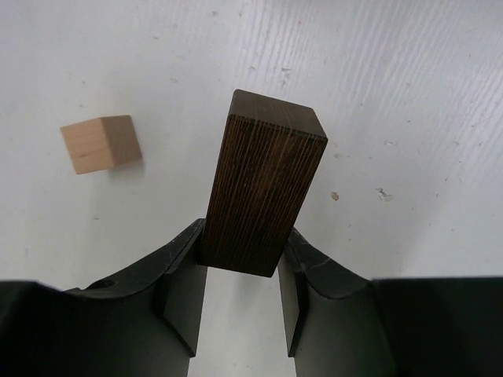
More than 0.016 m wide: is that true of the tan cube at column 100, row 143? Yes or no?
yes
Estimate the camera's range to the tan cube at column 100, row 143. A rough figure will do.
0.18 m
